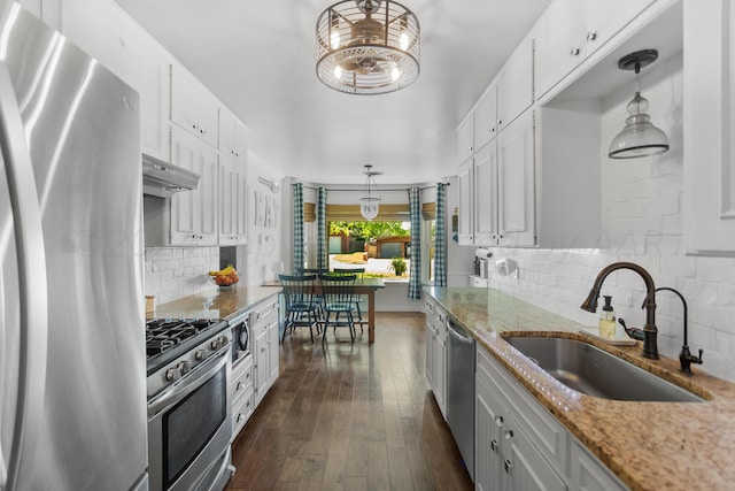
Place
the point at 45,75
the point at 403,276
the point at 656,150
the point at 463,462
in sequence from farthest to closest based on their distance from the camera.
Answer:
the point at 403,276, the point at 463,462, the point at 656,150, the point at 45,75

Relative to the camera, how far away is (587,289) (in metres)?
1.98

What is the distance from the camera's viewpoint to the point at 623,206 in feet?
5.65

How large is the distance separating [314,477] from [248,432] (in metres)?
0.71

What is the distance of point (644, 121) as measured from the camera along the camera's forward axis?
51.8 inches

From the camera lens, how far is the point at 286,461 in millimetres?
2246

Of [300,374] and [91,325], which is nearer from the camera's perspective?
[91,325]

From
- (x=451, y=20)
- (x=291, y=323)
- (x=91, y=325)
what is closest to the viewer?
(x=91, y=325)

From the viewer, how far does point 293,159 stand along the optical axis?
495 centimetres

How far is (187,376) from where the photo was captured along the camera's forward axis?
5.26ft

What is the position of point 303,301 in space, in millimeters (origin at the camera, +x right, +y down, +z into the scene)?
(-876, 774, 5125)

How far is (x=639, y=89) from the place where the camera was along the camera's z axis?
1510mm

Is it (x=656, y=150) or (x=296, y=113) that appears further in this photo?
(x=296, y=113)

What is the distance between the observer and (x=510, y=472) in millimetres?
1343

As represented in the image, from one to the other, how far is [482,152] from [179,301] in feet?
8.11

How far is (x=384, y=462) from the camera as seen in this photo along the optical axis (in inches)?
87.7

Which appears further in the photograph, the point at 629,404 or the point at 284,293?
the point at 284,293

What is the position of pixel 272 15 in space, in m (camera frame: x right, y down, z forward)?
(-0.46, -1.11, 1.81)

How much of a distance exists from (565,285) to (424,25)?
165 cm

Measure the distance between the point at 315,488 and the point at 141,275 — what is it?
1.59 meters

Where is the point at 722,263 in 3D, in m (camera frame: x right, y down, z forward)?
(1.16, 0.06, 1.21)

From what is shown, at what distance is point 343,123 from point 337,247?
4054 millimetres

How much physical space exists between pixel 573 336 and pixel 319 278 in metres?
3.53
